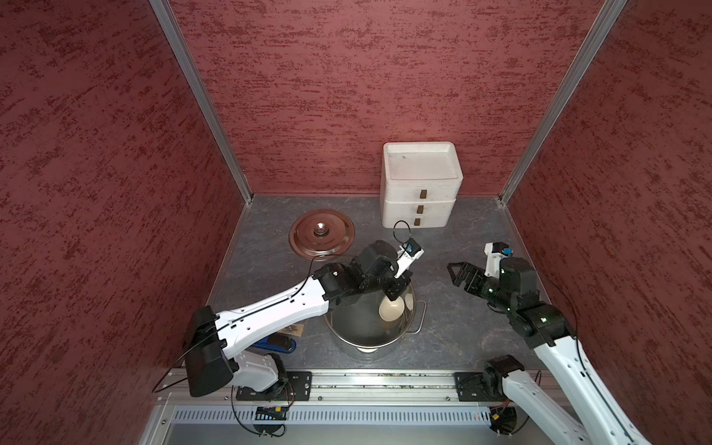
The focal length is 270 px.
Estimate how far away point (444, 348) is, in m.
0.824
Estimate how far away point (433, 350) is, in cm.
82.3
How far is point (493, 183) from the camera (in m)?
1.223
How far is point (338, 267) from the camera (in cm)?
55.2
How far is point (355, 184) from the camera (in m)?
1.223
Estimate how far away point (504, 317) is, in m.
0.889
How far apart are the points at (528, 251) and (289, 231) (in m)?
0.986
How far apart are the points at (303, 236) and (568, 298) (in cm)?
95.9
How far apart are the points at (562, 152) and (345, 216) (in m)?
0.823
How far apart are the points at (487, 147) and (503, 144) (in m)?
0.065
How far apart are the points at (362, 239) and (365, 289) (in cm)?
53.0
